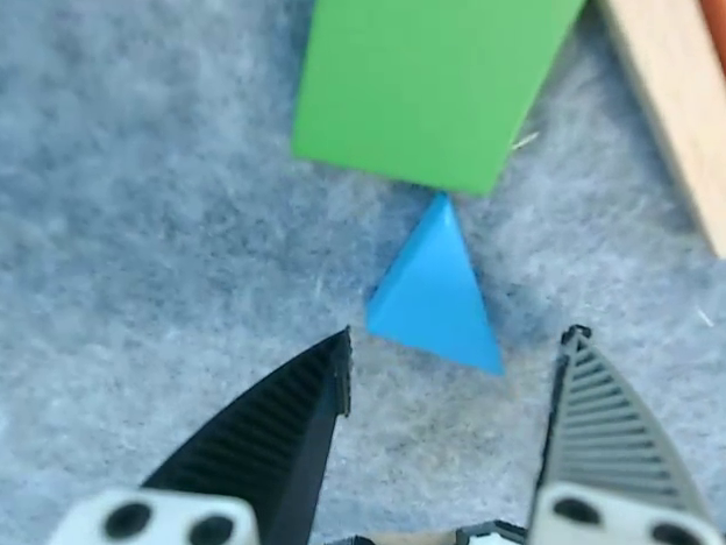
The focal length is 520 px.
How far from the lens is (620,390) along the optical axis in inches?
3.91

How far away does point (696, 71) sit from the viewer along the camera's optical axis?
3.09 inches

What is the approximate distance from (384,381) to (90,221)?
0.077 metres

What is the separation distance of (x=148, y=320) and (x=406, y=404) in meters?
0.069

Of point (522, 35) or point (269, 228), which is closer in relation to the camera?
point (522, 35)

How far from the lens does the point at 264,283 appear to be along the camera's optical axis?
116mm

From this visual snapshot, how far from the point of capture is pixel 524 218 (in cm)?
10.4

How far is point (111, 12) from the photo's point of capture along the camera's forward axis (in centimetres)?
8.3

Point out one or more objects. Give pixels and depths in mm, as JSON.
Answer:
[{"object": "blue triangle", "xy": [433, 297], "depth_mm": 108}]

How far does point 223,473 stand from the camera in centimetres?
8.6

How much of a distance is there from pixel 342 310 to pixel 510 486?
8.8 cm

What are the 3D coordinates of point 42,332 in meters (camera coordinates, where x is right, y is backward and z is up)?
(-0.077, -0.128, -0.014)

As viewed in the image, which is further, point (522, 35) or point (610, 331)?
point (610, 331)

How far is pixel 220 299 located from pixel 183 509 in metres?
0.053

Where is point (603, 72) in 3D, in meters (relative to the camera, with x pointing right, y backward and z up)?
(0.039, -0.087, 0.033)

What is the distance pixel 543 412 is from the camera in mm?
142

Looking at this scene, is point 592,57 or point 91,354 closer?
point 592,57

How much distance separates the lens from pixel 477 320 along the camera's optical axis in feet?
0.366
